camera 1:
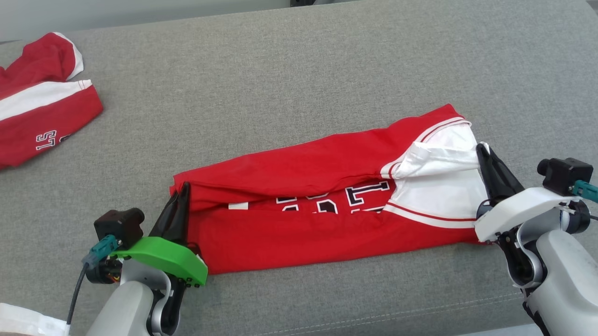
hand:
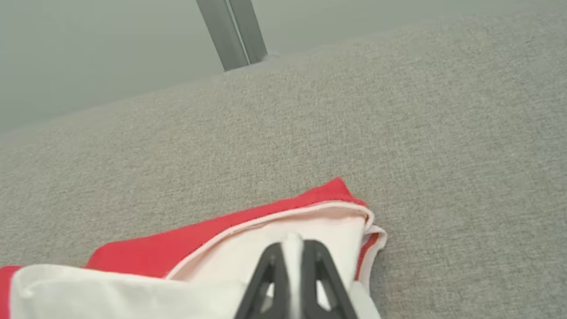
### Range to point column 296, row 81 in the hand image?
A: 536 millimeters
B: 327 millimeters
B

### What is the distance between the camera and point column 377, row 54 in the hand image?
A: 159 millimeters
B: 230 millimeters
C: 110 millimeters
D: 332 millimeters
D

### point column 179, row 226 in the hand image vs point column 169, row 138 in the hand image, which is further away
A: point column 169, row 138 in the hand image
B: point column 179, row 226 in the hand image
A

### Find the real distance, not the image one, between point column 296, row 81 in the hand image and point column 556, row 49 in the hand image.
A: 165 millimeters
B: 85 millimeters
A

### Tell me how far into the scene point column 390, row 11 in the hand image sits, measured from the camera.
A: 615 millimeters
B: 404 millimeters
A

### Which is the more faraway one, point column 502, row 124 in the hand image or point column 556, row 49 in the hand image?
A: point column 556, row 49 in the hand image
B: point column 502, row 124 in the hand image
A

